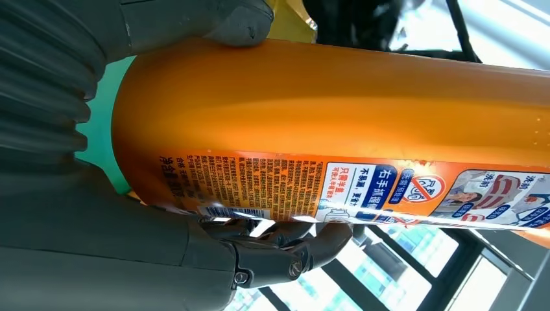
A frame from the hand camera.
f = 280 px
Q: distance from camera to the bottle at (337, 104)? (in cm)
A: Close to 9.6 cm.
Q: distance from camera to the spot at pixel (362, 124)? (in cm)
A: Close to 9.6 cm.
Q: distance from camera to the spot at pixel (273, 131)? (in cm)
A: Close to 9.7 cm.
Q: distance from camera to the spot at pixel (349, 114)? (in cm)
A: Close to 9.6 cm.
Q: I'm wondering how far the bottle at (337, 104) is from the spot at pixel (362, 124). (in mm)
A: roughly 11 mm
